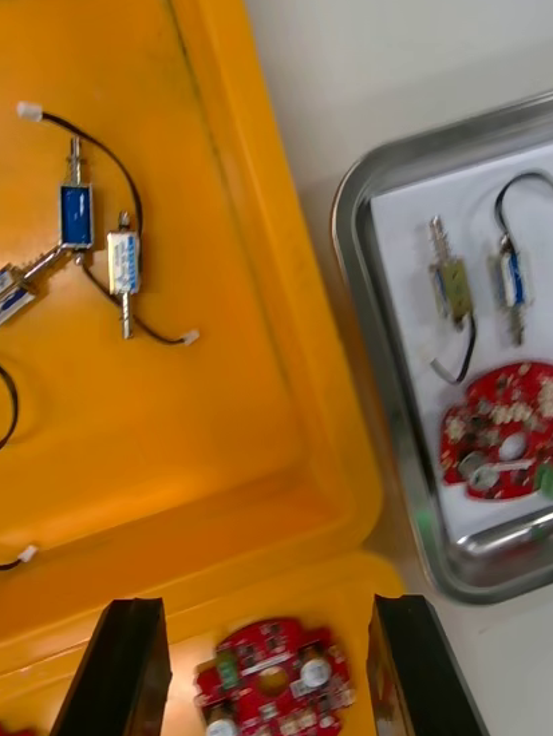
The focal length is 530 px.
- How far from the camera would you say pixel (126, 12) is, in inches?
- 9.7 inches.
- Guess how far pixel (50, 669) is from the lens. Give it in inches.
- 9.1 inches.
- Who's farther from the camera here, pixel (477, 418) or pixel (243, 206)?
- Pixel (477, 418).
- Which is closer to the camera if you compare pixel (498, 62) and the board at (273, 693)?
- Pixel (498, 62).
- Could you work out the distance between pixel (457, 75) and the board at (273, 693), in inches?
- 14.5 inches.
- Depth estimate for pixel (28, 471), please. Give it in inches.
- 11.0 inches.
